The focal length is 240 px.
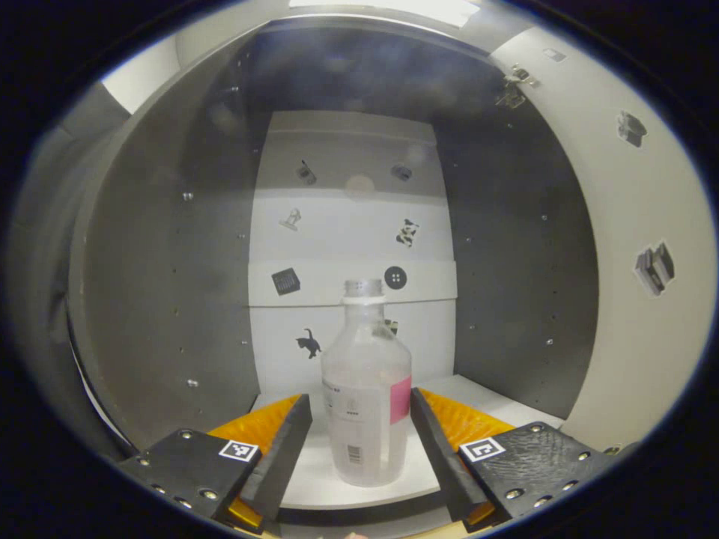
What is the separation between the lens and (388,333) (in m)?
0.15

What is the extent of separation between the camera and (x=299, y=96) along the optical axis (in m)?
0.36

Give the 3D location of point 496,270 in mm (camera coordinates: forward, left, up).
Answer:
(311, -201, -1)

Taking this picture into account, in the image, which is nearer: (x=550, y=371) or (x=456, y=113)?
(x=550, y=371)

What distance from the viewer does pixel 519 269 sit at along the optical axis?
0.26 metres

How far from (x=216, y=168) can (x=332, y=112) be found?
1.261 ft

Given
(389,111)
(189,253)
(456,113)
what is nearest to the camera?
(189,253)

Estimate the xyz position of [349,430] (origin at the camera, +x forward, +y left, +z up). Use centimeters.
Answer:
(12.0, 0.7, -11.6)

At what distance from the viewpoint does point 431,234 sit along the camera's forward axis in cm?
42.4

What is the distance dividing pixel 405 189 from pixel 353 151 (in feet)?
0.45

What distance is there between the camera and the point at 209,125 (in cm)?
14.9

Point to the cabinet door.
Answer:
(647, 248)

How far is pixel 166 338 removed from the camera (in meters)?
0.12

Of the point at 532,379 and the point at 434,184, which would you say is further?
the point at 434,184

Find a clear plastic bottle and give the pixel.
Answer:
(367, 388)

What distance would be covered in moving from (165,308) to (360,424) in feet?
0.51

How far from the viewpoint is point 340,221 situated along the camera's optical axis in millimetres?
401

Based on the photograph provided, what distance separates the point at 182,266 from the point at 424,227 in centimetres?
38.5

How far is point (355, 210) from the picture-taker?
0.41 meters
